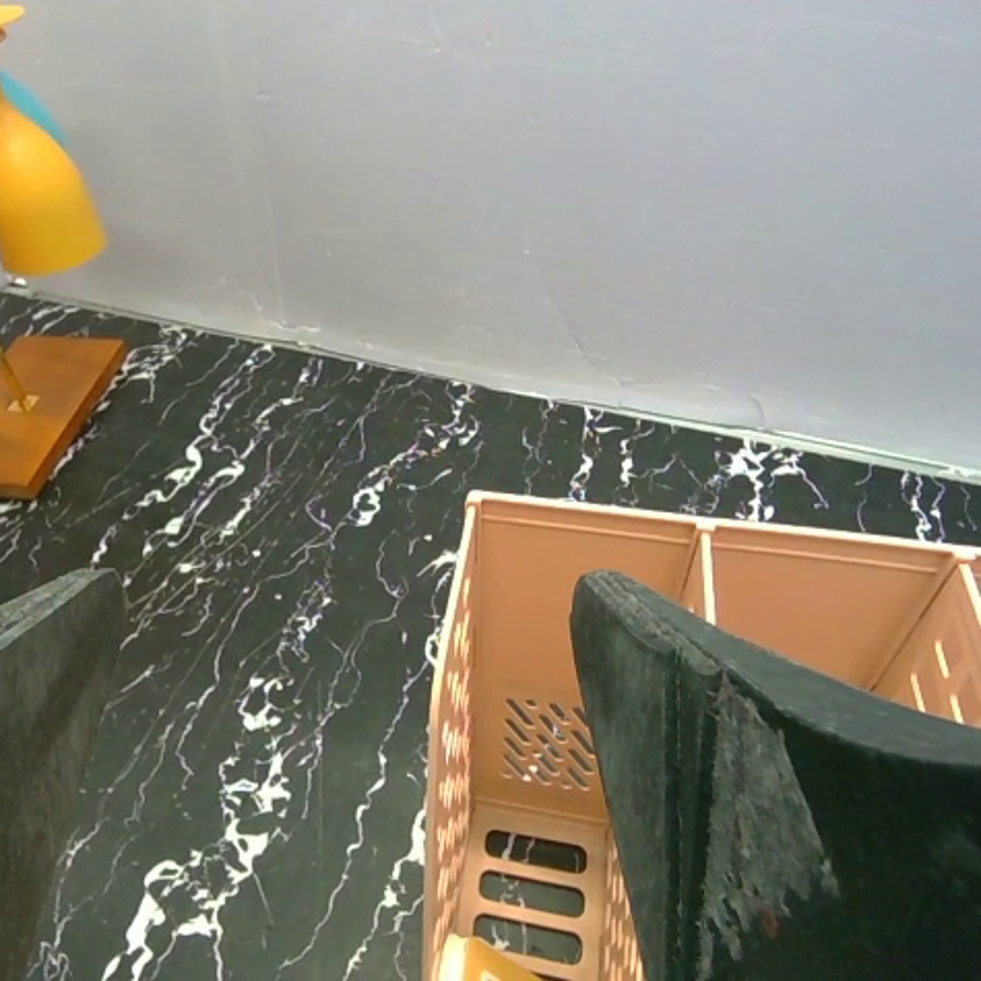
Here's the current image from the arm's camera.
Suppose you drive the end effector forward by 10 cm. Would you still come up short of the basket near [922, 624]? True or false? False.
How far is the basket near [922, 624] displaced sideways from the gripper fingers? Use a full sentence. The side-to-side move that centers the gripper on the basket near [922, 624] is 0.195 m to the right.
